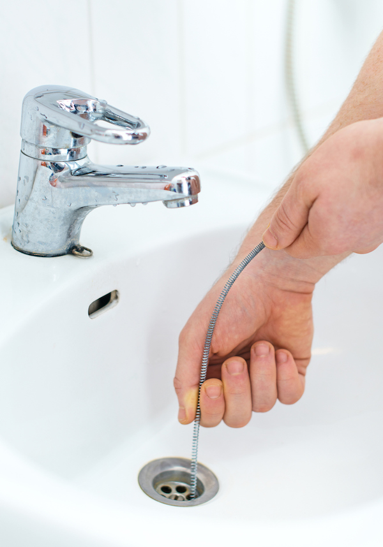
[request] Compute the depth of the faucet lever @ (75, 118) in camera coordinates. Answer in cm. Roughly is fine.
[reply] 61 centimetres
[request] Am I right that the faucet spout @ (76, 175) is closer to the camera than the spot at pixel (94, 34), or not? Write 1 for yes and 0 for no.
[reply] 1
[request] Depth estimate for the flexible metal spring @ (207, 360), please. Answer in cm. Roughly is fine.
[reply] 73 centimetres
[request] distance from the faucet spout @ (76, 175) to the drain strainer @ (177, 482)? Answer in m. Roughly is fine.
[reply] 0.28 metres
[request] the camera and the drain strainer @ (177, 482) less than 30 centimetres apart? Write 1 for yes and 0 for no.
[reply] 0
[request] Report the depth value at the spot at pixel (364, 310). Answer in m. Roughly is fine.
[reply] 0.84 metres
